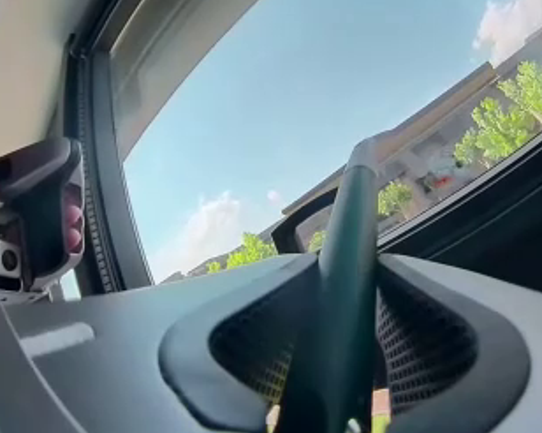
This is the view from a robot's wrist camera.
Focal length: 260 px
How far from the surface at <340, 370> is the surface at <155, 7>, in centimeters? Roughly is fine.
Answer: I'd say 82 cm.
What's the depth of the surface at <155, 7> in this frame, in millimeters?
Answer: About 572 mm from the camera.
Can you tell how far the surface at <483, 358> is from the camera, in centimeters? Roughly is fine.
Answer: Roughly 5 cm.
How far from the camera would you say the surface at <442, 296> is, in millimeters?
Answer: Close to 68 mm.
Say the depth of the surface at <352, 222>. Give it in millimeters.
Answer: 113 mm from the camera.
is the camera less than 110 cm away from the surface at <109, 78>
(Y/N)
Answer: Y.
